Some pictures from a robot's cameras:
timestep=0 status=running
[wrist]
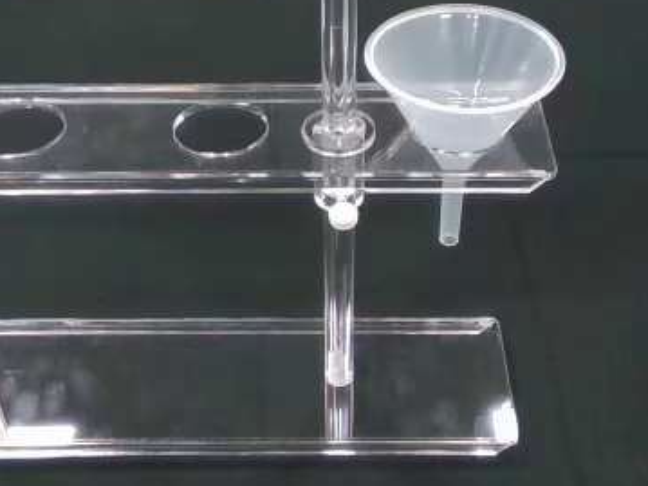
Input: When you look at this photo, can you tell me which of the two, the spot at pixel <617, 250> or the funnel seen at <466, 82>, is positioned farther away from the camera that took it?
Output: The spot at pixel <617, 250> lies farther out.
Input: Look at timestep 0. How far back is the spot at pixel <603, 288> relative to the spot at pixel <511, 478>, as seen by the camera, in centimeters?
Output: Estimated 11.0 cm.
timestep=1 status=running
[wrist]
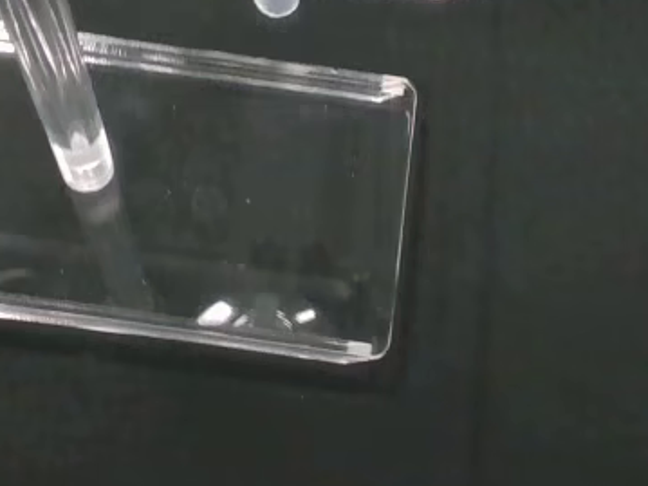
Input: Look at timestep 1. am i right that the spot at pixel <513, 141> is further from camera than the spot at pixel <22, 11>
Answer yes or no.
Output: yes
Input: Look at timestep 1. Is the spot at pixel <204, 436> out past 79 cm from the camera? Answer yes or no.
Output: no
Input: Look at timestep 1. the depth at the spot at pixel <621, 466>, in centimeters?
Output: The spot at pixel <621, 466> sits about 32.4 cm away.
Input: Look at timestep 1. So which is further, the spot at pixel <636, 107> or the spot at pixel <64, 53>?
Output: the spot at pixel <636, 107>
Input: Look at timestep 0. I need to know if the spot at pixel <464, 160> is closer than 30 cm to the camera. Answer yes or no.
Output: no
